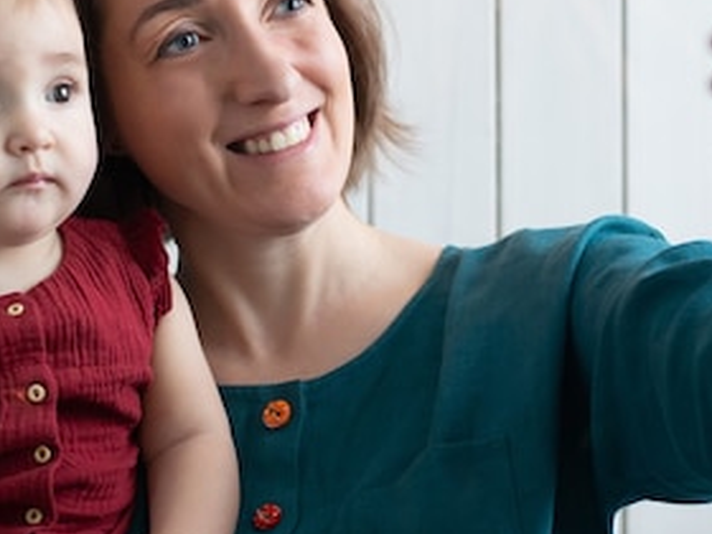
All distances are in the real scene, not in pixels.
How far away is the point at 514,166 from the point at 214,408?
0.97 m

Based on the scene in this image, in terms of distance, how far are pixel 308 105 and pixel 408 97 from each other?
0.84m

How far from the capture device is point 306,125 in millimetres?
1417

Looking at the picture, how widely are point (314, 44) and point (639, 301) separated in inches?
16.3

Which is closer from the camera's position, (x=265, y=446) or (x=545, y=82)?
(x=265, y=446)

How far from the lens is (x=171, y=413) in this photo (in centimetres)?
137

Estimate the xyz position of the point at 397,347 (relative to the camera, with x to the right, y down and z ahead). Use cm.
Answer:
(3, 6, 141)

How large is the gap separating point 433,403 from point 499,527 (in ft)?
0.41

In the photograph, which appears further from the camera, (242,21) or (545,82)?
(545,82)

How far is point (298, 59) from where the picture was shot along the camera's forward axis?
143 centimetres

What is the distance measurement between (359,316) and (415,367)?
0.09 m

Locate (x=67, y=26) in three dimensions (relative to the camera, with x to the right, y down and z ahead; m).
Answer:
(-0.22, -0.18, 1.32)

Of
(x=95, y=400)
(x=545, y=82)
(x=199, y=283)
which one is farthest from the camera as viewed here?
(x=545, y=82)

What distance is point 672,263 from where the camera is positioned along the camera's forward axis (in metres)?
1.16

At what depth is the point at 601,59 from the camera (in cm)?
226

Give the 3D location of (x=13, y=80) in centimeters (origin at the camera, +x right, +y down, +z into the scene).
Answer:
(-25, -14, 128)

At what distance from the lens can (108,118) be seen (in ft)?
4.98

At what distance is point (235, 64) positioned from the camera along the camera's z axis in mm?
1414

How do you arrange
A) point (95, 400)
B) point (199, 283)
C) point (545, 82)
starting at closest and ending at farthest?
point (95, 400)
point (199, 283)
point (545, 82)

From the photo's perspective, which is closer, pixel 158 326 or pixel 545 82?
pixel 158 326

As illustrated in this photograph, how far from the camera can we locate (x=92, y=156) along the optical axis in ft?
4.38

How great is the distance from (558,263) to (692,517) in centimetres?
109

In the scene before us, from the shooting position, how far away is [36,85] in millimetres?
1292
